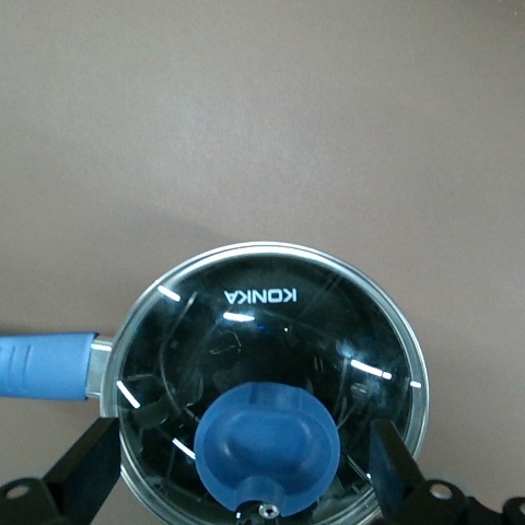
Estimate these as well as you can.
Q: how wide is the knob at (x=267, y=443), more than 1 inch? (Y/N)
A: Y.
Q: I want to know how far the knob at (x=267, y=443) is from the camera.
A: About 17.2 centimeters.
